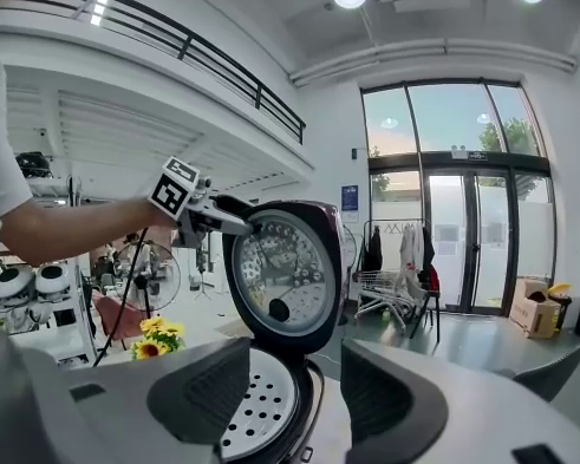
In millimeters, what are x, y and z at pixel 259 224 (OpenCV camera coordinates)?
(-55, -13, 322)

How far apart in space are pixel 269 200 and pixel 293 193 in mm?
640

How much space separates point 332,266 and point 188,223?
25.0cm

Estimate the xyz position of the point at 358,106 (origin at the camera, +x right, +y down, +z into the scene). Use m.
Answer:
(1.330, -2.533, 3.122)

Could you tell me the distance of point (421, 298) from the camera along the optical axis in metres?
1.665

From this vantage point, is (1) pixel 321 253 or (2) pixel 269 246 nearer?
(1) pixel 321 253

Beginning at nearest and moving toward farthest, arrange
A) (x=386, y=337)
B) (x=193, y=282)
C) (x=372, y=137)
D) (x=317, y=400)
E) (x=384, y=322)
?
(x=317, y=400)
(x=386, y=337)
(x=384, y=322)
(x=372, y=137)
(x=193, y=282)

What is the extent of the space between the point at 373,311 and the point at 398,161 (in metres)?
2.653

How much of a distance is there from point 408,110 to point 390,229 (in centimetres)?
241.1

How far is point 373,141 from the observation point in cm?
311.3

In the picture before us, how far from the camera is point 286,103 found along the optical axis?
3.409 metres

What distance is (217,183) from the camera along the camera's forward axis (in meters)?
4.426

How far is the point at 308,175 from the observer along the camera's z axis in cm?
346.2

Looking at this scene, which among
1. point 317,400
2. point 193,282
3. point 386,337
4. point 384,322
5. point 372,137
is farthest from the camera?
point 193,282

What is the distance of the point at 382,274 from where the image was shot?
2604 millimetres

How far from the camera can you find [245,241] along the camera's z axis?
348 millimetres

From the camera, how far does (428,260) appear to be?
210.3cm

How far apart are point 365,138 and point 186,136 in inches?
116.73

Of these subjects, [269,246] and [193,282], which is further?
[193,282]

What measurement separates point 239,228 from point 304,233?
0.389ft

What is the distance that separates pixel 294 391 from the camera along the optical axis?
0.677 ft

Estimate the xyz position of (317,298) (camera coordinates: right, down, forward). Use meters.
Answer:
(0.043, 0.104, 0.268)

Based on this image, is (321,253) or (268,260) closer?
(321,253)
